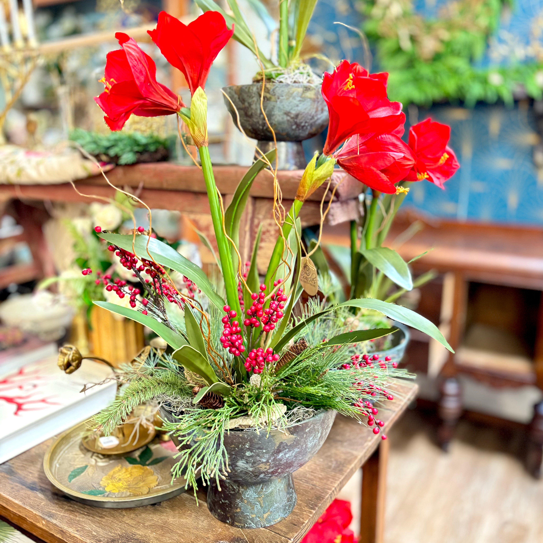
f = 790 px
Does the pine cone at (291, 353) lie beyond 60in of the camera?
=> No.
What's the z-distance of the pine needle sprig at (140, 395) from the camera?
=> About 44.9in.
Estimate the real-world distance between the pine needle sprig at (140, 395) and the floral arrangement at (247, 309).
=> About 7.9in.
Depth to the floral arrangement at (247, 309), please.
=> About 46.8in.
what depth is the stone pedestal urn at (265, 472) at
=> About 43.9in.
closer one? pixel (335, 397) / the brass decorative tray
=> Pixel (335, 397).
